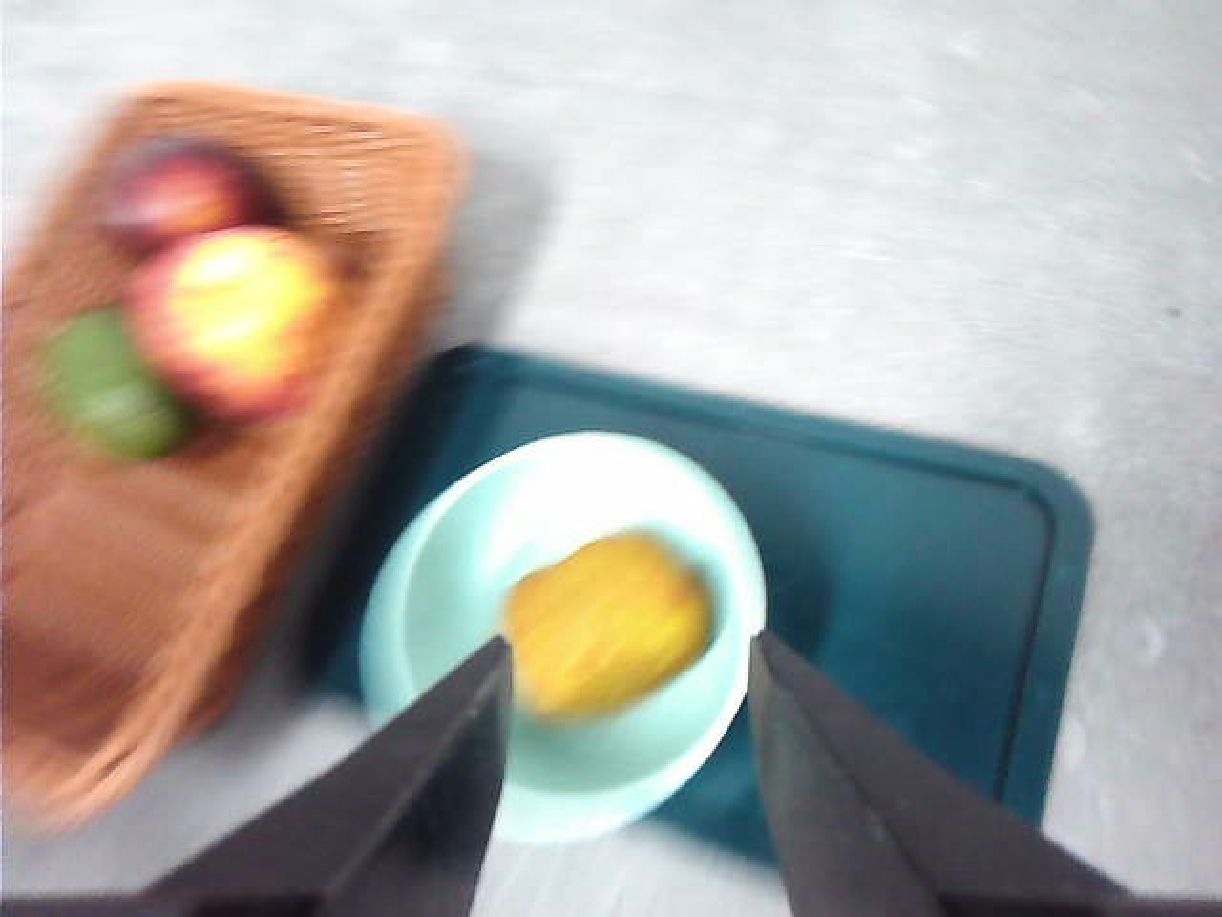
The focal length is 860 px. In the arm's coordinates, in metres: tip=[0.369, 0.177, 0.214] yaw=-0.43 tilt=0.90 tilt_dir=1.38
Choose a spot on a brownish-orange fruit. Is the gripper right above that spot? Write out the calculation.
Brownish-orange fruit: at (608, 619)
Spot straight below the gripper: (783, 807)
Gap right in the image ~ -0.044 m
Gap up in the image ~ 0.049 m
Image right, in the arm's axes = (cos(yaw), sin(yaw)) = (cos(-0.43), sin(-0.43)) = (0.909, -0.417)
Image up, in the arm's axes = (-sin(yaw), cos(yaw)) = (0.417, 0.909)
Move = gap right * image right + gap up * image up = -0.044 * (0.909, -0.417) + 0.049 * (0.417, 0.909) = (-0.020, 0.063) m
Goal = tip + move = (0.369, 0.177) + (-0.020, 0.063) = (0.349, 0.240) m
Distance to move = sqrt((-0.020)**2 + 0.063**2) = 0.066 m
Lined up (within 0.02 m)? 0.066 >= 0.02, so no
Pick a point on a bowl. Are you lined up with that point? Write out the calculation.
Bowl: at (564, 488)
Spot straight below the gripper: (783, 807)
Gap right in the image ~ -0.062 m
Gap up in the image ~ 0.098 m
Image right, in the arm's axes = (cos(yaw), sin(yaw)) = (cos(-0.43), sin(-0.43)) = (0.909, -0.417)
Image up, in the arm's axes = (-sin(yaw), cos(yaw)) = (0.417, 0.909)
Move = gap right * image right + gap up * image up = -0.062 * (0.909, -0.417) + 0.098 * (0.417, 0.909) = (-0.015, 0.115) m
Goal = tip + move = (0.369, 0.177) + (-0.015, 0.115) = (0.354, 0.292) m
Distance to move = sqrt((-0.015)**2 + 0.115**2) = 0.116 m
Lined up (within 0.02 m)? 0.116 >= 0.02, so no
